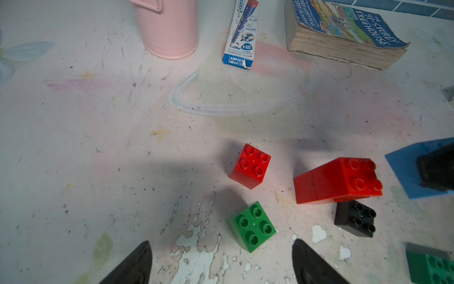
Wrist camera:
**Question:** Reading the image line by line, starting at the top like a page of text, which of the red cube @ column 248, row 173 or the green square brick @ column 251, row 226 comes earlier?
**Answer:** The red cube.

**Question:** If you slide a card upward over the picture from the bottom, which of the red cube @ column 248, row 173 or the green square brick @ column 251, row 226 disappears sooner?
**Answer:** The green square brick.

